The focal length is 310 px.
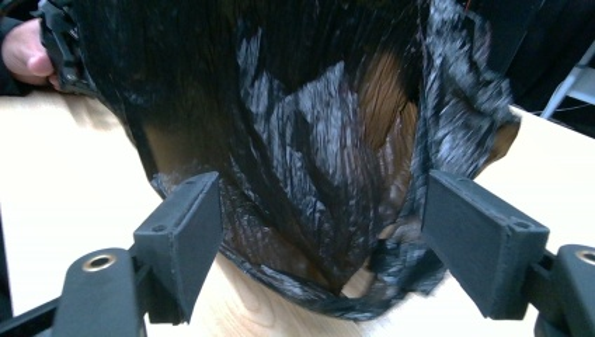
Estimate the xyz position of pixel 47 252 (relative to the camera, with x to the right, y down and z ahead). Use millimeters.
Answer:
(-177, 59, 214)

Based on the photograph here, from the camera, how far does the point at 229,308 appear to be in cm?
19.4

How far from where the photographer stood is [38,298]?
190mm

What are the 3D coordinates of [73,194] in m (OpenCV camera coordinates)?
(-0.189, 0.022, 0.257)

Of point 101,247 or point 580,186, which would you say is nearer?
point 101,247

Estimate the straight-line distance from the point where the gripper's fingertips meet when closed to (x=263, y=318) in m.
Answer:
0.122

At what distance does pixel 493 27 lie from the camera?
5.319ft

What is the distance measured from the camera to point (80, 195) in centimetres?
25.6

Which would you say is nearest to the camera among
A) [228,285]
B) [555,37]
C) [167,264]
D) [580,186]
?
[167,264]

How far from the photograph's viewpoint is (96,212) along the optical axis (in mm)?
244

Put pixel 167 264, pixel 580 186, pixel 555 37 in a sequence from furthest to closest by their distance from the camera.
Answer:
pixel 555 37, pixel 580 186, pixel 167 264

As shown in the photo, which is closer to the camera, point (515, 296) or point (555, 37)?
point (515, 296)

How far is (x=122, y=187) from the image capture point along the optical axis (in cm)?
26.8

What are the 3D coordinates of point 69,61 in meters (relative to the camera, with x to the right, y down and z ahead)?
(-0.225, -0.106, 0.300)

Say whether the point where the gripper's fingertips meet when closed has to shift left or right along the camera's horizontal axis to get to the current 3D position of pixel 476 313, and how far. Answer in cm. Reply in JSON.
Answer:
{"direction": "right", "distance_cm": 11.3}

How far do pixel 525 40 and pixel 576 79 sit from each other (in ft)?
1.011

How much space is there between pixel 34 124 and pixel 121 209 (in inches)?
7.24

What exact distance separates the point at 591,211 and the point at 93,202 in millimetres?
454

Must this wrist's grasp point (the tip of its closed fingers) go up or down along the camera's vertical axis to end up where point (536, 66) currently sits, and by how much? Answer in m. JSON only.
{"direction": "up", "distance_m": 0.580}

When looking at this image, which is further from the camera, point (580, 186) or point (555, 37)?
point (555, 37)

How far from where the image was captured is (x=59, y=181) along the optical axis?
10.50 inches

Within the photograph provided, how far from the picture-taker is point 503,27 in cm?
155.5

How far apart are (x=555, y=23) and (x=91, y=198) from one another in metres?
2.107

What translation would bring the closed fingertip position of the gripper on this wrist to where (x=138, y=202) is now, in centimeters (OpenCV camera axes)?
(-14.2, 2.2, 14.3)

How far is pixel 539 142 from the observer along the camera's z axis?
1.270ft

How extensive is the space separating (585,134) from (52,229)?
7.581 feet

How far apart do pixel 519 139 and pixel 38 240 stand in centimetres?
51.1
